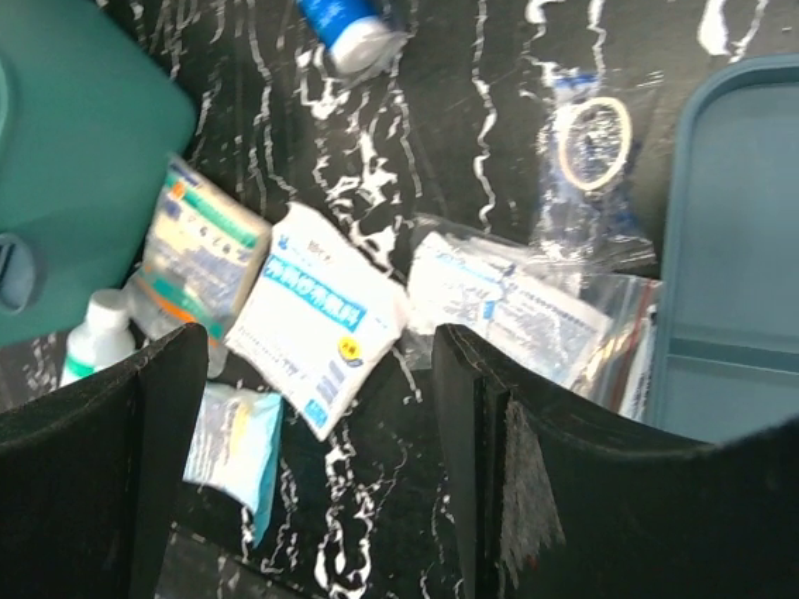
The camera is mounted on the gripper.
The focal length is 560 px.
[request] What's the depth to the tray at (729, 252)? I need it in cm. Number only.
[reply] 21.7
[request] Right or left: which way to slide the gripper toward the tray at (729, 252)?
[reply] right
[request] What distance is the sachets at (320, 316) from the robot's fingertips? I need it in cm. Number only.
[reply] 15.5
